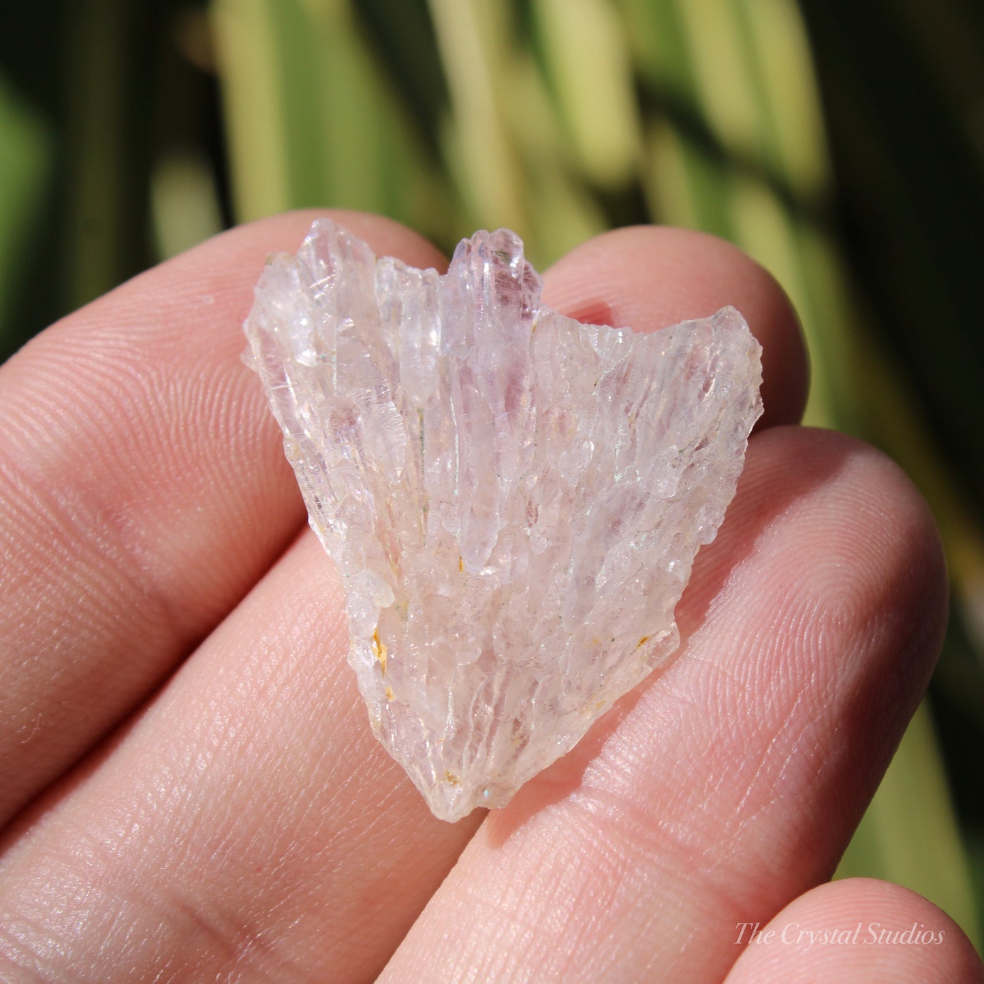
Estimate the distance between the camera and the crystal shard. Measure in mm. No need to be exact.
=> 96
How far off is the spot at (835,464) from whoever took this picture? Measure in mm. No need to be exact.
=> 101
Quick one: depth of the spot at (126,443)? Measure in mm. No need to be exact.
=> 104
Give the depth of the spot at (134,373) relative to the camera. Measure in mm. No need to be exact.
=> 105
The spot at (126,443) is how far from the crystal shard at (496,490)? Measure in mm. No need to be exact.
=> 25
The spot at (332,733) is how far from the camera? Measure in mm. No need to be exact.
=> 99
